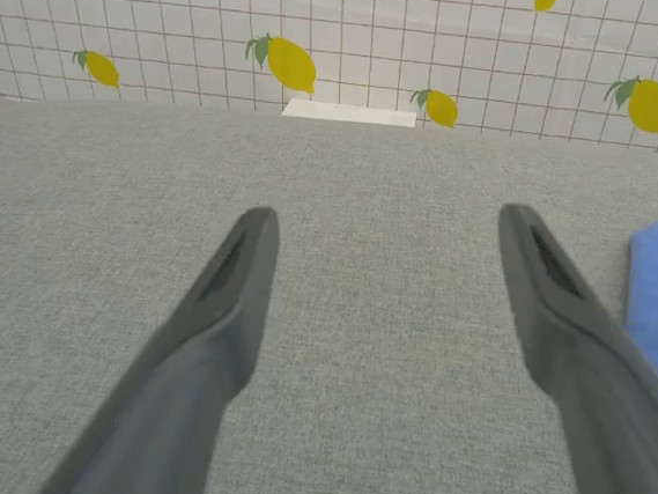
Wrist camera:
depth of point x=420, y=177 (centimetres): 35.4
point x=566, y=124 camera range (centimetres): 88.2
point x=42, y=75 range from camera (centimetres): 100.7
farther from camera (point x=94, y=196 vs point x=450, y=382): point x=94, y=196
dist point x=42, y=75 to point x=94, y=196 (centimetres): 82.0
